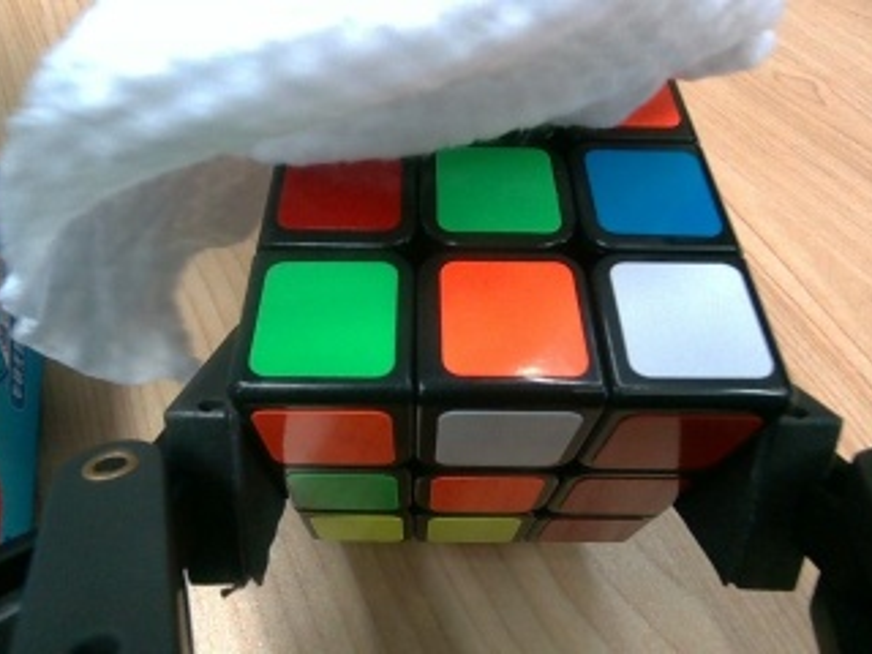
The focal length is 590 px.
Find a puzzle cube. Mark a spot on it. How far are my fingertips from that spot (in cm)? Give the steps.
Where the fingertips would meet: at (457, 361), depth ≈ 11.2 cm
Puzzle cube: at (508, 328), depth ≈ 6.5 cm
Ahead = object depth - fingertip depth = 6.5 - 11.2 = -4.7 cm
Right of the fingertips ≈ 0.2 cm
Down from the fingertips ≈ -0.6 cm
Total distance = √(ahead² + right² + down²) = √((-4.7)² + 0.2² + (-0.6)²) = 4.7 cm
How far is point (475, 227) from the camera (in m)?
0.072
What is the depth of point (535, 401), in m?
0.061
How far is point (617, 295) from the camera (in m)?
0.067
